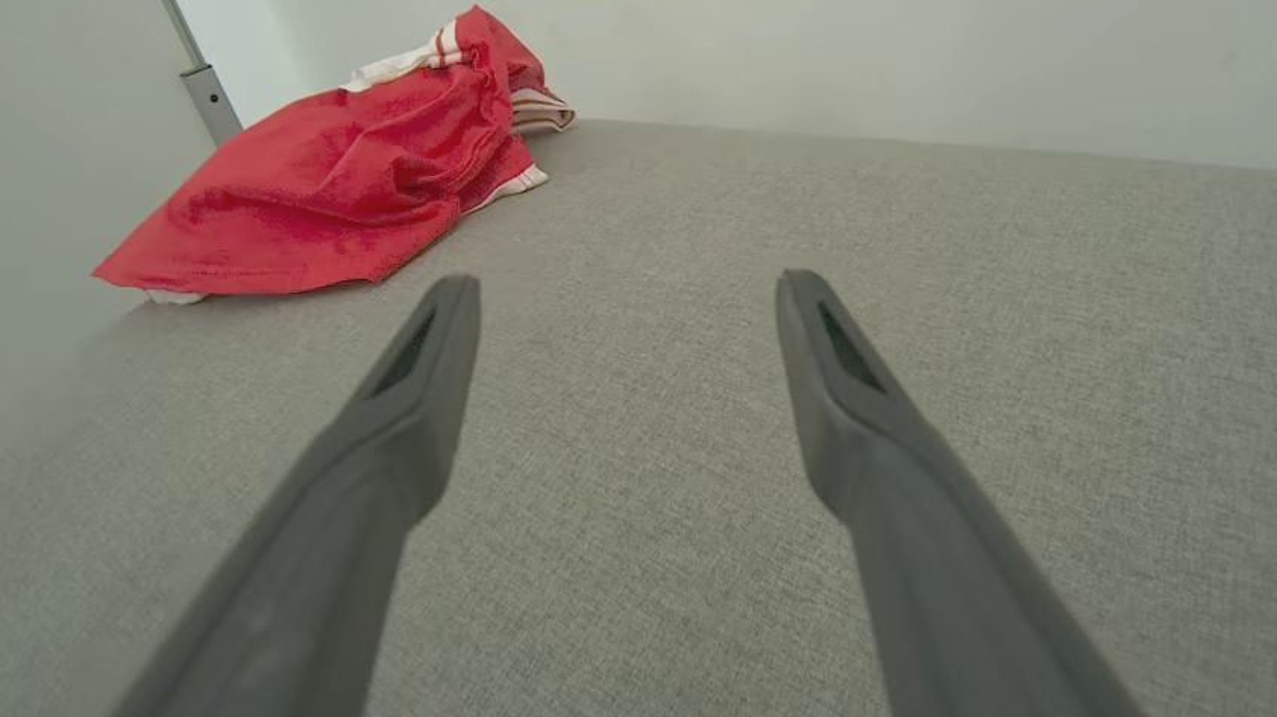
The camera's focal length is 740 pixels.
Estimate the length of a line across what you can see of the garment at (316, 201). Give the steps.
Actual size ≈ 27.7 cm
Edges: (158, 297), (542, 67)
Apparent size = √((542 − 158)² + (297 − 67)²) = 448 px
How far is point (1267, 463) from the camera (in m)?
0.189
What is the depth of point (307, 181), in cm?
40.6
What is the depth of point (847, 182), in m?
0.376
